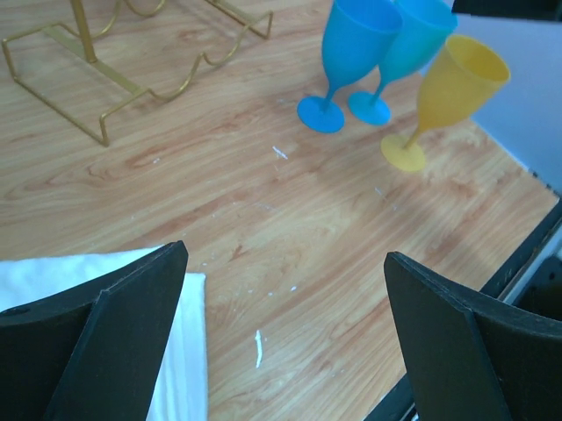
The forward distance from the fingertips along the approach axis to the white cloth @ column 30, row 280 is 56 millimeters.
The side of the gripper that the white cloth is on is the left.
